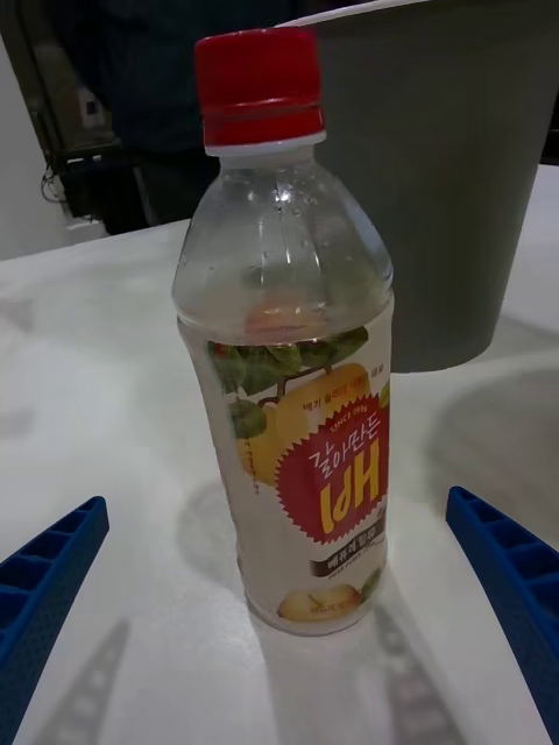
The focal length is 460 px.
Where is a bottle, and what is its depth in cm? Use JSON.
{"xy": [284, 306], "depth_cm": 11.6}
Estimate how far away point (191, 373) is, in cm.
39.3
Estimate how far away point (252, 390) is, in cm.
12.8
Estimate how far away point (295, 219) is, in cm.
11.5
